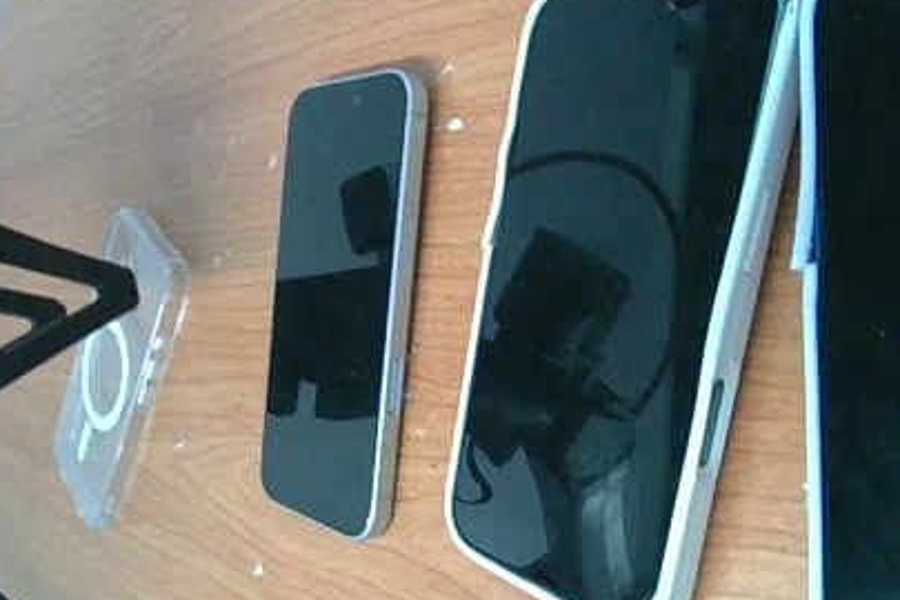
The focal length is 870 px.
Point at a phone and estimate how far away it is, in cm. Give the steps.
Pixel: (354, 125)
Edges: (323, 523), (361, 76)
Size in pixels = sqrt((361 - 323)^2 + (523 - 76)^2) = 449 px
Actual size: about 14.6 cm
Distance from the camera = focal length * actual size / size in pixels = 870 * 14.6 / 449 = 28.3 cm
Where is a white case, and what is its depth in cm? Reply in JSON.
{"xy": [734, 303], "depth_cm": 17.9}
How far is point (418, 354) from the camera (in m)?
0.268
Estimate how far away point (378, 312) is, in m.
0.269
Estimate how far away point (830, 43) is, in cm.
16.4
